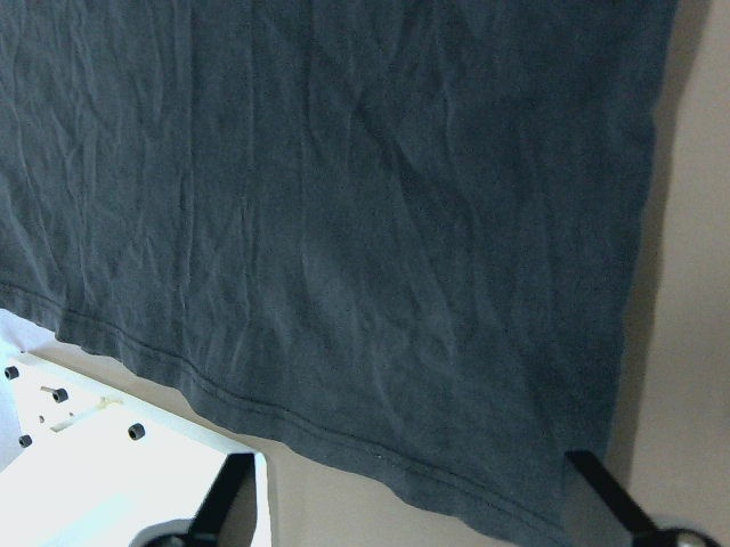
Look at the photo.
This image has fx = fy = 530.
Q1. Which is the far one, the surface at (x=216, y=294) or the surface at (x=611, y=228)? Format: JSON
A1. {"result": "surface at (x=216, y=294)"}

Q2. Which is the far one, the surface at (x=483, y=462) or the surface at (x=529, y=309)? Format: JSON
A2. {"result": "surface at (x=483, y=462)"}

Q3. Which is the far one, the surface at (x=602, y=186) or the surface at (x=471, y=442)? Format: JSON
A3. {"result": "surface at (x=471, y=442)"}

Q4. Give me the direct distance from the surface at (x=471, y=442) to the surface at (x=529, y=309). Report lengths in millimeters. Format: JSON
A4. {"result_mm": 64}

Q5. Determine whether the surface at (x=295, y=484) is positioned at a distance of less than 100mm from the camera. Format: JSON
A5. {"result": false}

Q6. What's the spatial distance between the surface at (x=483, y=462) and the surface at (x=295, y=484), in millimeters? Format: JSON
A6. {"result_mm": 114}

